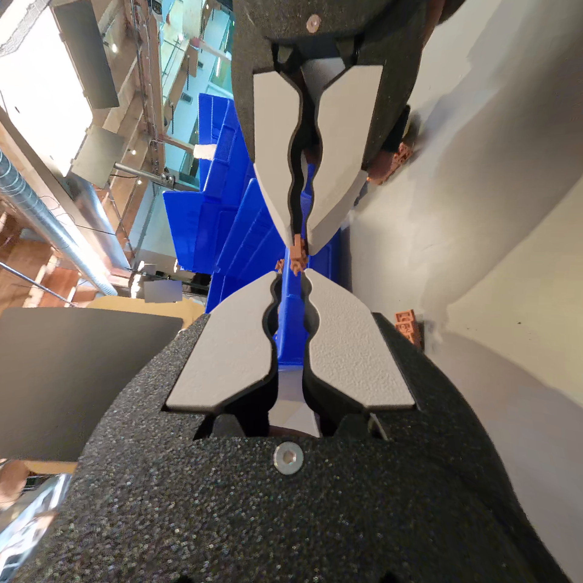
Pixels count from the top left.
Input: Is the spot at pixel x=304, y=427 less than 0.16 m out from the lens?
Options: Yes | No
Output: No
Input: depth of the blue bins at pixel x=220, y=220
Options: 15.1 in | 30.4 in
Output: 15.1 in
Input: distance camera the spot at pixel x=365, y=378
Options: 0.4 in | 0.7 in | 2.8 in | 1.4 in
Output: 2.8 in
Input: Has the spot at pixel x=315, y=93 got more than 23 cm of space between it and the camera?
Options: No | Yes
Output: No
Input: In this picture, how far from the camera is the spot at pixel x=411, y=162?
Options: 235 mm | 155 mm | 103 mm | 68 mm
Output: 235 mm
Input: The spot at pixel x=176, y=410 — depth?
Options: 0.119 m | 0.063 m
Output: 0.063 m
